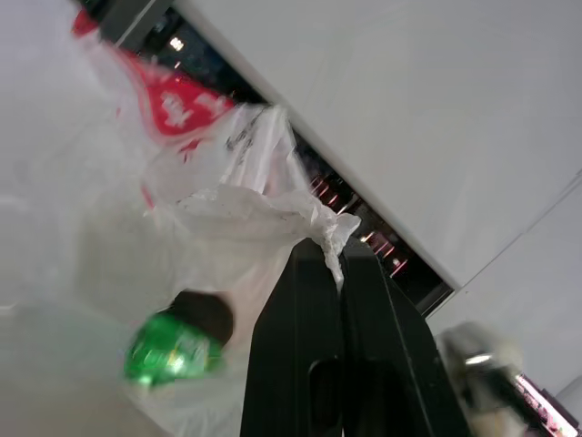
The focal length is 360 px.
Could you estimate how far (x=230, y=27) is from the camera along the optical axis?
2.515ft

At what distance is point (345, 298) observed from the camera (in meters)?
0.06

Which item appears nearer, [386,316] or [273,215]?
[386,316]

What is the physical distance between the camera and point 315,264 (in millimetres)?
70

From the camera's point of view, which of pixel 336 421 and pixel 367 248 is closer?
pixel 336 421

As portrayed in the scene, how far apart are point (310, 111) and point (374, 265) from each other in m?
0.85

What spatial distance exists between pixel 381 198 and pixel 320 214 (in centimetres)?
97.8

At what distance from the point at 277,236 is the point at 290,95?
31.79 inches

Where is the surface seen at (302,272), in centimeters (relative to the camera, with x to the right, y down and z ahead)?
(0.2, 1.0, 6.8)

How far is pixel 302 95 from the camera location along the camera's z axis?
85.0cm

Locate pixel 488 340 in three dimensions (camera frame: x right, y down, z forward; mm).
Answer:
(102, 63, 184)

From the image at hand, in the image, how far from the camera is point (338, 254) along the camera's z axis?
7.2 cm

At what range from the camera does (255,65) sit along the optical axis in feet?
2.64

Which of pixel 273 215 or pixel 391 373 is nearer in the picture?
pixel 391 373

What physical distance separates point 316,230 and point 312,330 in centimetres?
2.7

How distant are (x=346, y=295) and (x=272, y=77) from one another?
0.84m

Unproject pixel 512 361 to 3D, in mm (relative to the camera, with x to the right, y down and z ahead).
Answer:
(112, 73, 181)

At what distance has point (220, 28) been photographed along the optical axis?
764mm

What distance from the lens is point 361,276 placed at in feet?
0.21

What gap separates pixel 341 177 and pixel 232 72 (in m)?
0.39

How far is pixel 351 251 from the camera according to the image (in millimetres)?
72
